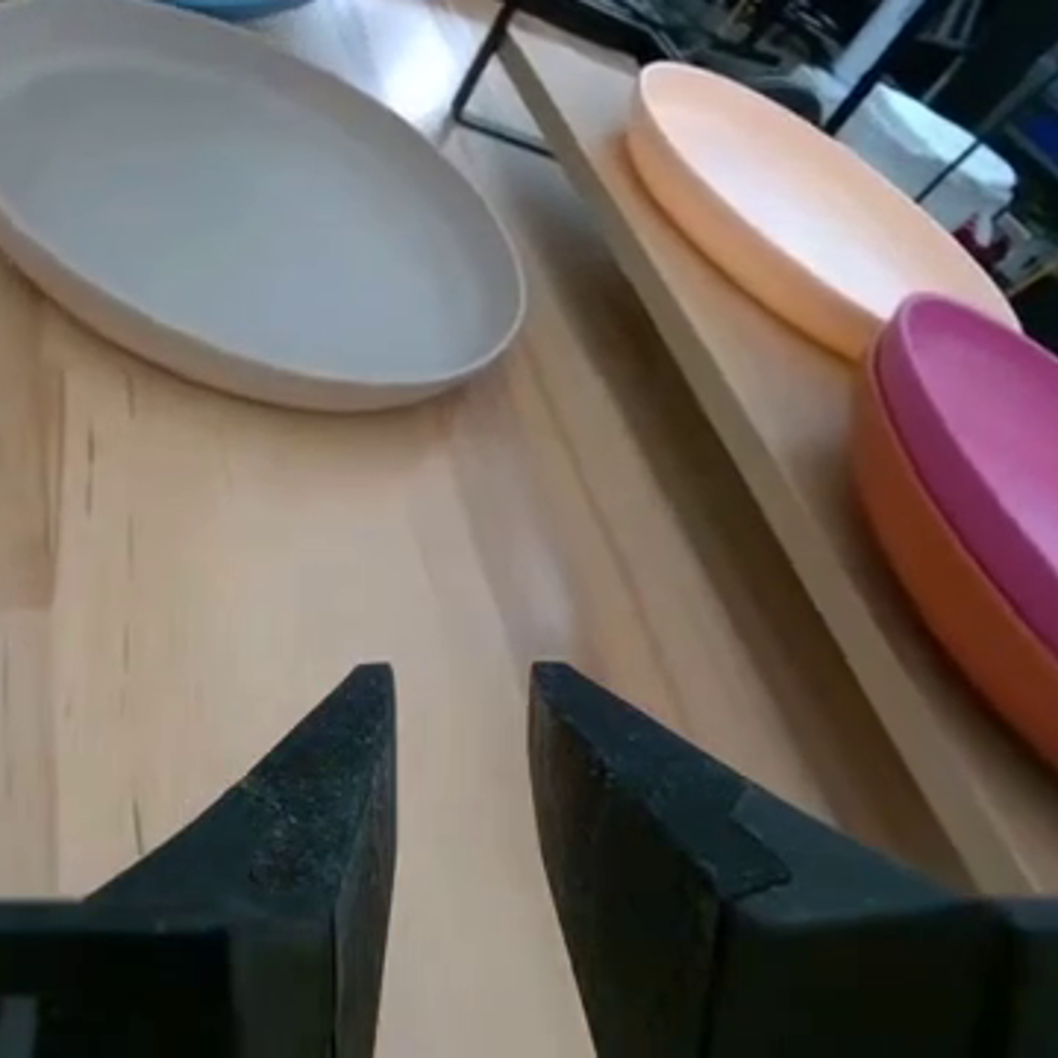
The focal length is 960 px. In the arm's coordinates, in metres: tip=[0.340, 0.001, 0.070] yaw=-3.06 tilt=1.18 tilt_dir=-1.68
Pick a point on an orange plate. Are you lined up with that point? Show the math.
Orange plate: pixel (1006, 621)
Where the gripper would land, going straight down: (247, 952)
Gap right in the image: about 0.134 m
Gap up in the image: about 0.063 m
Image right, in the arm's axes = (cos(yaw), sin(yaw)) = (cos(-3.06), sin(-3.06)) = (-0.997, -0.082)
Image up, in the arm's axes = (-sin(yaw), cos(yaw)) = (0.082, -0.997)
Move = gap right * image right + gap up * image up = 0.134 * (-0.997, -0.082) + 0.063 * (0.082, -0.997) = (-0.128, -0.074) m
Goal = tip + move = (0.340, 0.001) + (-0.128, -0.074) = (0.212, -0.073) m
Length of the move = sqrt((-0.128)^2 + (-0.074)^2) = 0.148 m
Lined up (within 0.02 m)? 0.148 >= 0.02, so no
